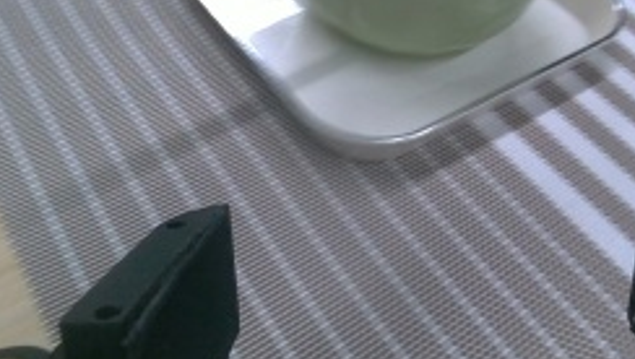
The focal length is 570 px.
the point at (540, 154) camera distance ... 19.9 centimetres
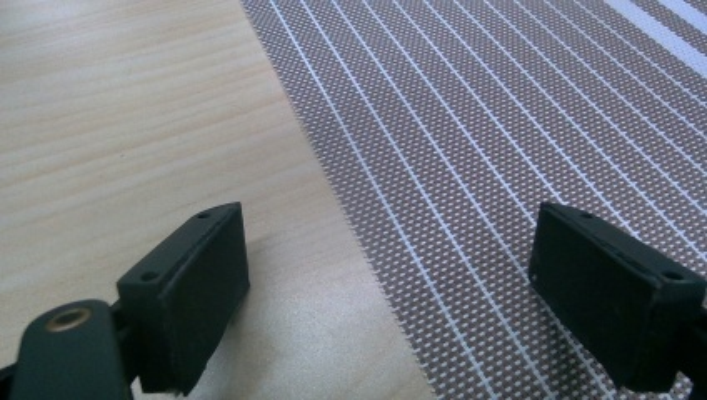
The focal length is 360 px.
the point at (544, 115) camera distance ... 13.0 centimetres
